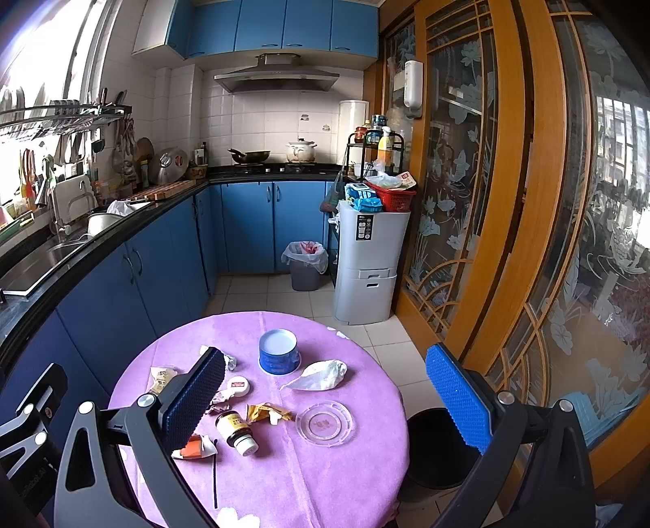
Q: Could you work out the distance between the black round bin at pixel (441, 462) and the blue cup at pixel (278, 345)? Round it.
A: My estimate is 59 cm.
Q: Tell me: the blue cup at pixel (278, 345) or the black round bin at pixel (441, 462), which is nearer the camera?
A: Looks like the blue cup.
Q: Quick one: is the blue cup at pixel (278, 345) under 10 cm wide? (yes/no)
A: Yes
